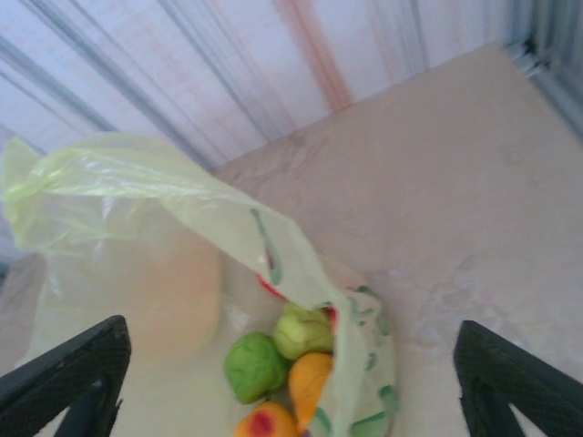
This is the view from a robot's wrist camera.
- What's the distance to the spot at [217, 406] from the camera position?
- 17.7in
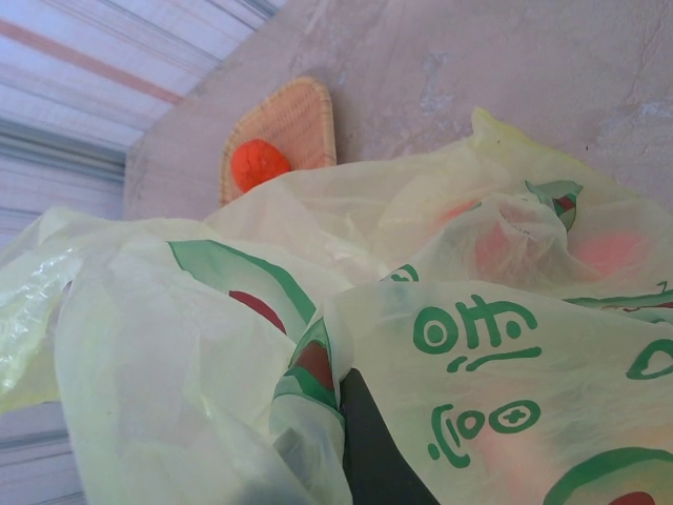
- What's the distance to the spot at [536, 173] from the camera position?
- 10.2in
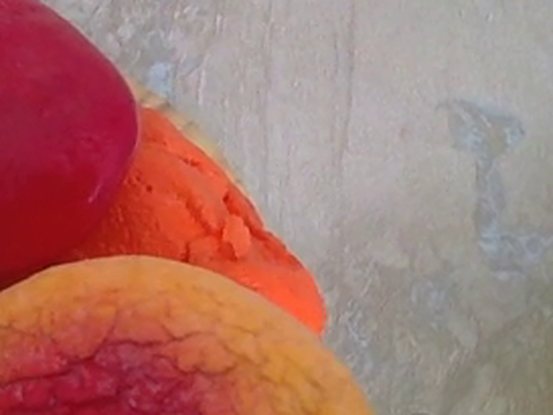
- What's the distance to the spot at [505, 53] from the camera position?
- 10.9in
